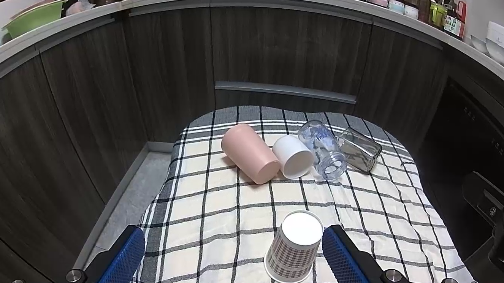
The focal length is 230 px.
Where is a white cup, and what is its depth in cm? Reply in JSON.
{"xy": [296, 158], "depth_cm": 40.8}
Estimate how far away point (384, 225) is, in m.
0.344
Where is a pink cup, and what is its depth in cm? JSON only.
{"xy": [243, 146], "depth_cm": 41.7}
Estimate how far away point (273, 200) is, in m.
0.400
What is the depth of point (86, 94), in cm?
66.2
